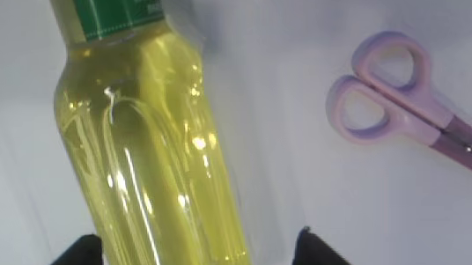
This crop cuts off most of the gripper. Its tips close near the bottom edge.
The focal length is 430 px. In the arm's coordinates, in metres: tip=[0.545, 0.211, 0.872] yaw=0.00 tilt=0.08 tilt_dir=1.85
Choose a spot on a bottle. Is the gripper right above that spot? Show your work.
Bottle: pixel (159, 217)
Going straight down, the gripper lands at: (199, 187)
Offset right in the image: about -0.016 m
Offset up in the image: about -0.010 m
Image right, in the arm's axes = (cos(yaw), sin(yaw)) = (cos(0.00), sin(0.00)) = (1.000, 0.000)
Image up, in the arm's axes = (-sin(yaw), cos(yaw)) = (0.000, 1.000)
Move = offset right * image right + offset up * image up = -0.016 * (1.000, 0.000) + (-0.010) * (0.000, 1.000) = (-0.016, -0.010) m
Goal = tip + move = (0.545, 0.211) + (-0.016, -0.010) = (0.529, 0.201) m
Length of the move = sqrt((-0.016)^2 + (-0.010)^2) = 0.019 m
Lined up (within 0.02 m)? 0.019 < 0.02, so yes
